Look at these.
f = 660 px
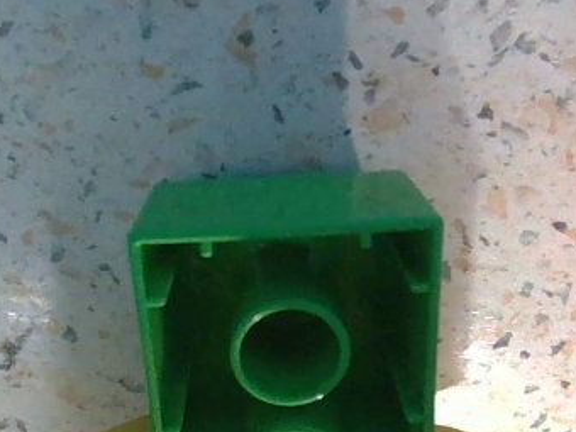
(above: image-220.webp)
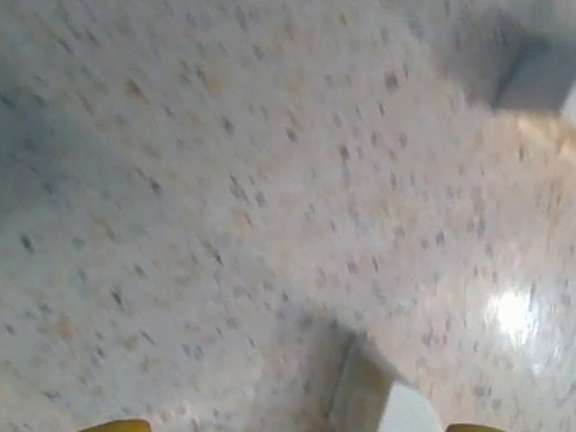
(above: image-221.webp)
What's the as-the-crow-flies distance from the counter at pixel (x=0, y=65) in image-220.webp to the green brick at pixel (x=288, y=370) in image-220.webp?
5.1 cm
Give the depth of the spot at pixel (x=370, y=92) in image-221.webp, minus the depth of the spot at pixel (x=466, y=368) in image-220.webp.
7.8 cm
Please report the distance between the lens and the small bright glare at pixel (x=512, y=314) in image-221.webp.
19.9 cm
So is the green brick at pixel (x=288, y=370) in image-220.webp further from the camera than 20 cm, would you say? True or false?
false
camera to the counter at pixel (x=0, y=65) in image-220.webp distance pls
8.0 cm
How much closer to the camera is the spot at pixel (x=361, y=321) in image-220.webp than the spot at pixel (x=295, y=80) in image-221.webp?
8.7 cm
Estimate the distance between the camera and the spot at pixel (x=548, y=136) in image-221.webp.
18.8 cm
